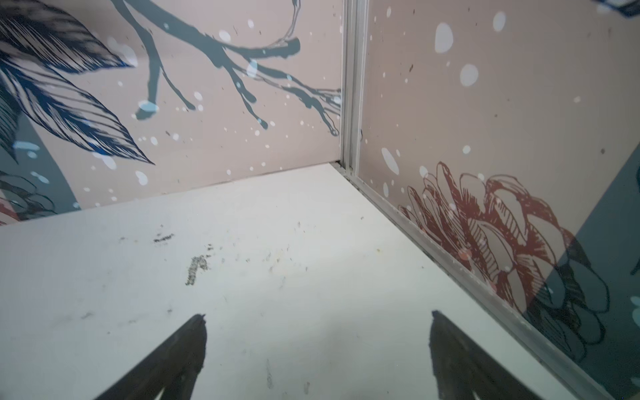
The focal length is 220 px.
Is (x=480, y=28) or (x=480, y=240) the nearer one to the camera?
(x=480, y=28)

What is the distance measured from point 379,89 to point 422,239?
0.908 feet

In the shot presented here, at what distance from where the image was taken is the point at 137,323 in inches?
9.00

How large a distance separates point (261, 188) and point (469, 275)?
0.377 meters

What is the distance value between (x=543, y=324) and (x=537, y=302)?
0.023m

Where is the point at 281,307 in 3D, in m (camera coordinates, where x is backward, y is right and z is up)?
(-0.240, -0.040, -0.111)

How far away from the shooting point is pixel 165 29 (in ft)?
1.236

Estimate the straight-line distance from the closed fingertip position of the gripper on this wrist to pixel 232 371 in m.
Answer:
0.152

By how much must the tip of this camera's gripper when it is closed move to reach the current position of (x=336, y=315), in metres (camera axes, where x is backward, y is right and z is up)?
(-0.137, 0.019, -0.064)

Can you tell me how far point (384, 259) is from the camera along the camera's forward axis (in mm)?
293

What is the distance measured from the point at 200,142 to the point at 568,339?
0.610m

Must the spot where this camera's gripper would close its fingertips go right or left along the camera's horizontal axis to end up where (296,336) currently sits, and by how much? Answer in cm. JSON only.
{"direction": "left", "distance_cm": 2.1}

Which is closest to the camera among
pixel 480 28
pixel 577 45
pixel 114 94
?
pixel 577 45

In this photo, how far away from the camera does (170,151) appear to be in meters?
0.456

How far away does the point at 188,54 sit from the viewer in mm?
401

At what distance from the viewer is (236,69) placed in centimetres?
43.6

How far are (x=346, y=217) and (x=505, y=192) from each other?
20.6 centimetres

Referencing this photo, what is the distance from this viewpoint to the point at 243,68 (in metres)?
0.439

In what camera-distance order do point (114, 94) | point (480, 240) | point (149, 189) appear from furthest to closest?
point (149, 189)
point (114, 94)
point (480, 240)

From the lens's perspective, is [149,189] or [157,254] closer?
[157,254]

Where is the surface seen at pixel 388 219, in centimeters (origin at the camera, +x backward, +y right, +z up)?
(-36.2, 11.2, -3.4)

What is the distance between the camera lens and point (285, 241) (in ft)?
1.067

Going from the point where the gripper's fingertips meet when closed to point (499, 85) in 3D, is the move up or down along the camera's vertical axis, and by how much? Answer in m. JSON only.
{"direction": "up", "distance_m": 0.162}

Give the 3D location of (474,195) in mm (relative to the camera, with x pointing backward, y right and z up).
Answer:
(-297, 206, 1)

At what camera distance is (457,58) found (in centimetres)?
27.9

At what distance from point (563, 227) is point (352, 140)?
404 millimetres
